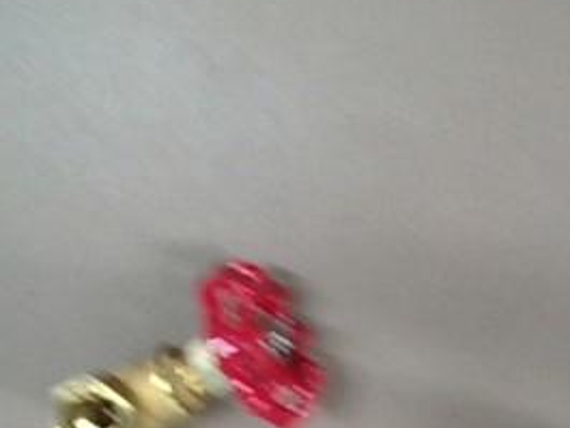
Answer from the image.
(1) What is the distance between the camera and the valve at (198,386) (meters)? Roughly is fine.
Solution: approx. 0.25 m
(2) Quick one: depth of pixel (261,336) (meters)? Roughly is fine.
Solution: approx. 0.23 m
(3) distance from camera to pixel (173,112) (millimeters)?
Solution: approx. 273 mm
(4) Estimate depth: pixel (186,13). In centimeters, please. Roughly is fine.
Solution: approx. 27 cm
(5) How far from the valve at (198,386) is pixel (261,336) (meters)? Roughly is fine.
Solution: approx. 0.03 m
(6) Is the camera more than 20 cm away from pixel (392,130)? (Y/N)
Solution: Y
